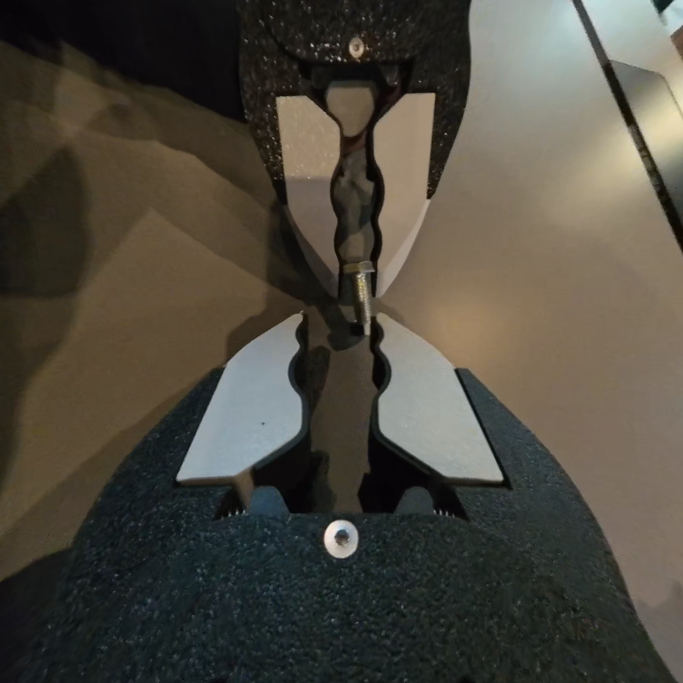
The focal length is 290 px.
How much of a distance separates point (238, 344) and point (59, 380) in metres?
0.078

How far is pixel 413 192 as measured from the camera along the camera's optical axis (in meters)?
0.137

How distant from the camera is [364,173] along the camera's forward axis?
0.673 feet

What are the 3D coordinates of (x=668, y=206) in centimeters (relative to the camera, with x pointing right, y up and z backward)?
(33.8, 14.0, -29.6)

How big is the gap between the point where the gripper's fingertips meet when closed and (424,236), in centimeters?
10.7

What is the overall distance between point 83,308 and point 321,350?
11.9 centimetres

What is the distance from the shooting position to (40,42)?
0.171m

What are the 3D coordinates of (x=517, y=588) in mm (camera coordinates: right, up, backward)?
(26, -37, -43)

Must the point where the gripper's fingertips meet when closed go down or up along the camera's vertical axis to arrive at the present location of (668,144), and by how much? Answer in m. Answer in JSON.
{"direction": "up", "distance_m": 0.209}

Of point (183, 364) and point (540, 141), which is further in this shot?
point (540, 141)

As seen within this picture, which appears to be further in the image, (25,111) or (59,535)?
(25,111)

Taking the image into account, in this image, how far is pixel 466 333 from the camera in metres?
0.192

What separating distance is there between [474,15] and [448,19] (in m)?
0.292

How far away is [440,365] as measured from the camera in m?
0.093

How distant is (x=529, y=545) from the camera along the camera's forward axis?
0.051 metres

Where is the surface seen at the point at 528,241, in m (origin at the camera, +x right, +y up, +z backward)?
(0.149, 0.080, -0.228)

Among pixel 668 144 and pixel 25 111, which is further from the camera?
pixel 668 144

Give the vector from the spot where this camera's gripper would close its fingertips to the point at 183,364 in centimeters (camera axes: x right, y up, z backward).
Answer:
(-7.9, -2.2, -0.2)

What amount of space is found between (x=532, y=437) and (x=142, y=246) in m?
0.191

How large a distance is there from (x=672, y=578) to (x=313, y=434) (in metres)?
0.248

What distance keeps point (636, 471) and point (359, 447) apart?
19.9 centimetres

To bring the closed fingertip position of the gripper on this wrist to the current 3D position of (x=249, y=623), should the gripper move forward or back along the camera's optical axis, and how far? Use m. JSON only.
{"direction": "back", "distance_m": 0.103}

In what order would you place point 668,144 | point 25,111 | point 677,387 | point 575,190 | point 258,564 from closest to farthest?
point 258,564, point 25,111, point 677,387, point 575,190, point 668,144

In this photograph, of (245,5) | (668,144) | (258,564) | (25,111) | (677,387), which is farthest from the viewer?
(668,144)

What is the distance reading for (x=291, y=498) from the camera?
141 millimetres

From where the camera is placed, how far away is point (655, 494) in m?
0.195

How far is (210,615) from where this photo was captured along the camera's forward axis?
0.132 ft
